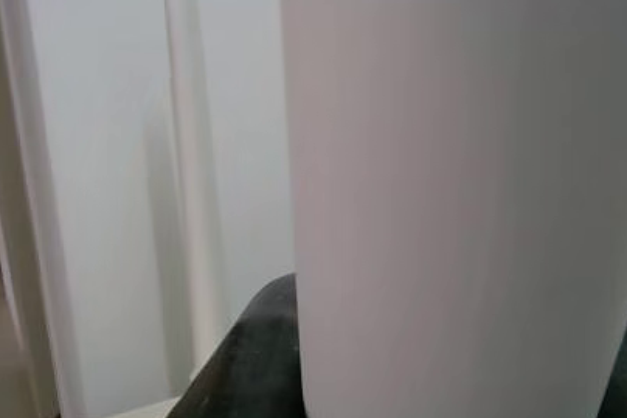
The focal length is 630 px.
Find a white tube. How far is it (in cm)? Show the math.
Position in the image: (191, 104)
Opposite edges: (176, 165), (214, 162)
Size in pixels = √((214 - 176)² + (165 - 162)²) = 38 px
Real size ≈ 2.8 cm
Depth = focal length · real size / size in pixels = 630 · 2.8 / 38 = 46.4 cm
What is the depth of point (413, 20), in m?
0.049
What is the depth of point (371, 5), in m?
0.050
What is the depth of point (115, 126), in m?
0.526
